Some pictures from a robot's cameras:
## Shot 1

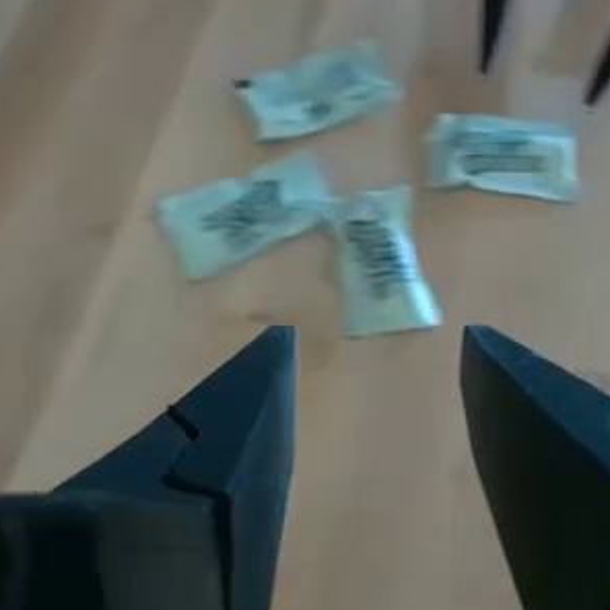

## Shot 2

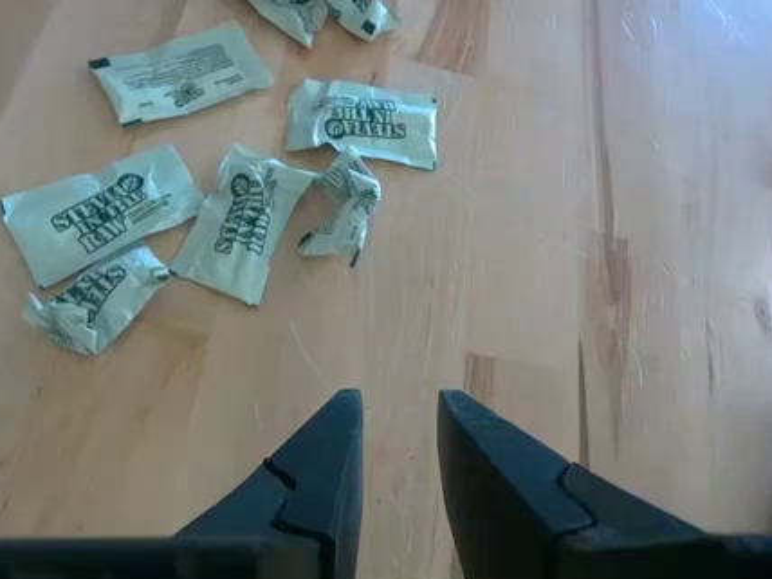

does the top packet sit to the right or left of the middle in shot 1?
right
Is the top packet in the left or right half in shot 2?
left
